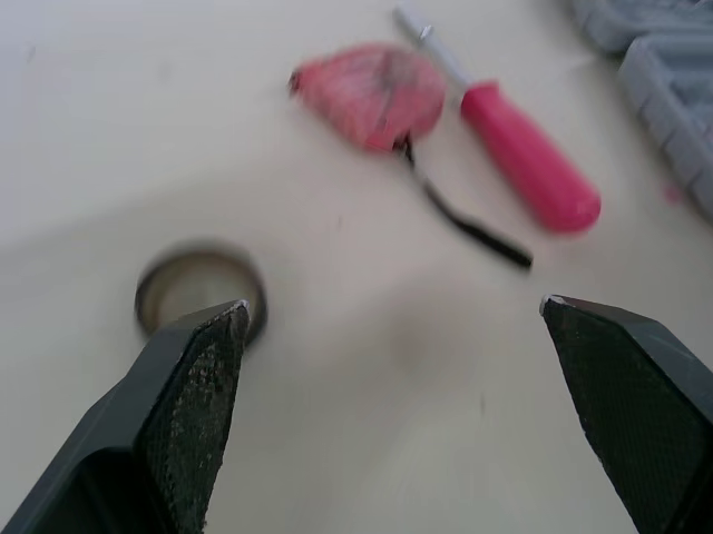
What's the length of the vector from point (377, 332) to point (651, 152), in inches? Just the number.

7.2

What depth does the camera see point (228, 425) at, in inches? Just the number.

3.5

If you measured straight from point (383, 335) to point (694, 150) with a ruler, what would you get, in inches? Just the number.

6.9

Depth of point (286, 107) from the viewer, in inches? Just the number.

7.3

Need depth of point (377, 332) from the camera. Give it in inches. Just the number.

5.5

